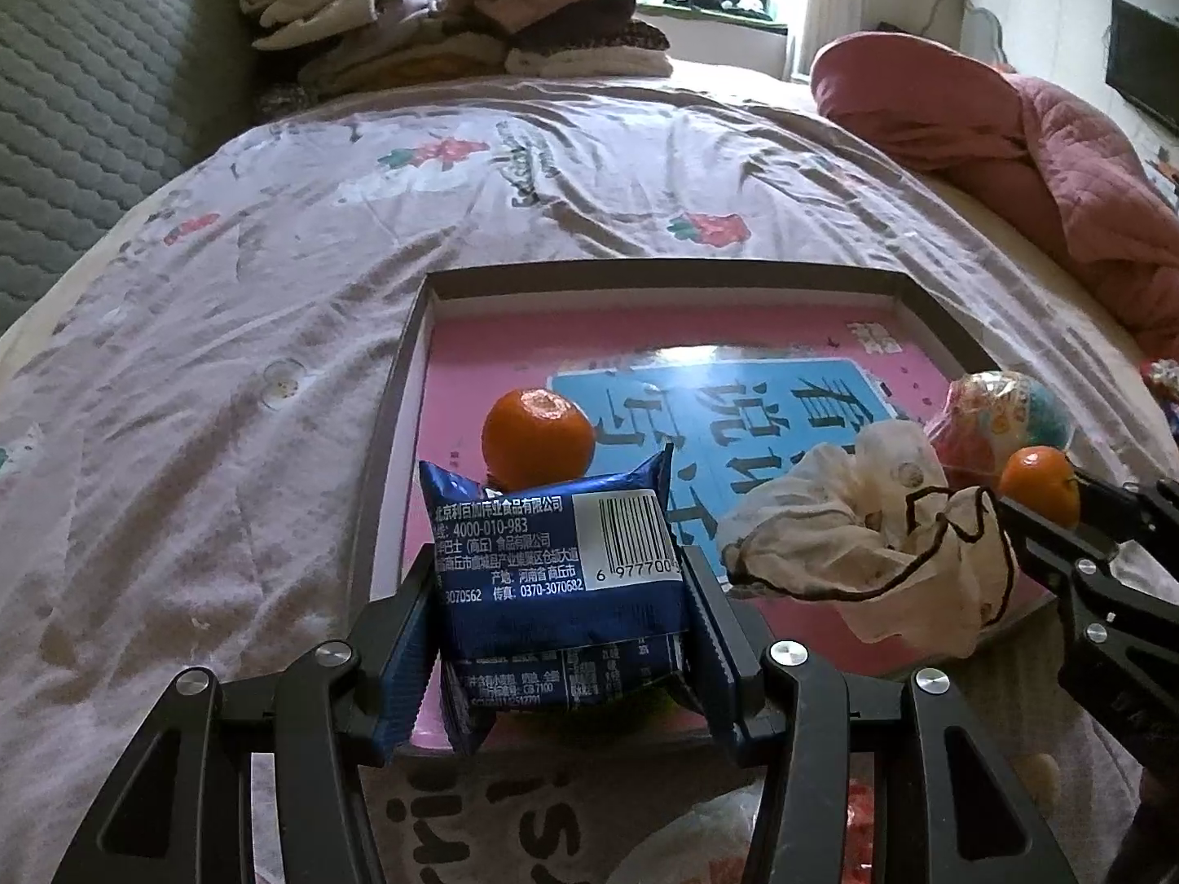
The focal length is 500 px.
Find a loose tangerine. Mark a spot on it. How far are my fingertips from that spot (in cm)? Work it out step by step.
Where the fingertips would meet: pixel (565, 556), depth ≈ 13.1 cm
Loose tangerine: pixel (538, 438), depth ≈ 16.9 cm
Ahead = object depth - fingertip depth = 16.9 - 13.1 = 3.8 cm
Right of the fingertips ≈ -0.9 cm
Down from the fingertips ≈ -3.0 cm
Distance = sqrt(ahead^2 + right^2 + down^2) = sqrt(3.8^2 + (-0.9)^2 + (-3.0)^2) = 4.9 cm
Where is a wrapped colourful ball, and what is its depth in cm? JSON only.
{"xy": [999, 418], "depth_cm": 15.3}
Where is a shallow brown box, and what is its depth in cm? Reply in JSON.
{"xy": [657, 279], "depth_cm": 26.6}
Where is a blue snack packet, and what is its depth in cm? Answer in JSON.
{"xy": [559, 577], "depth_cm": 9.7}
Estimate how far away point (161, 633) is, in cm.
13.5
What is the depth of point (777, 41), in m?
2.05
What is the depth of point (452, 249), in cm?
31.7
